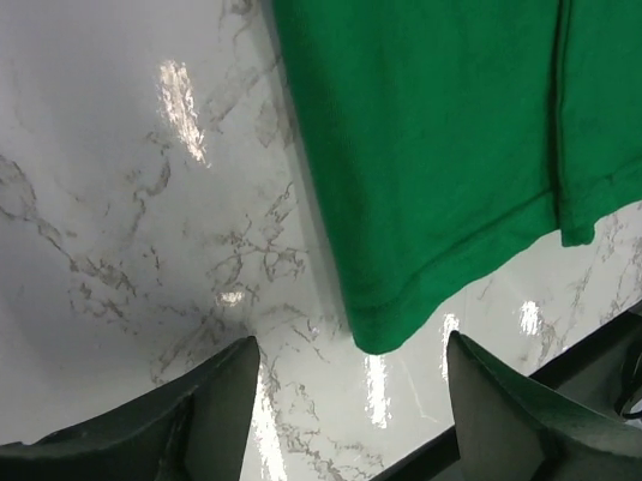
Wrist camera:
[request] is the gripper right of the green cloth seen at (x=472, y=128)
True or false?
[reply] false
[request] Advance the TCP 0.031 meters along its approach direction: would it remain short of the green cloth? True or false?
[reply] true
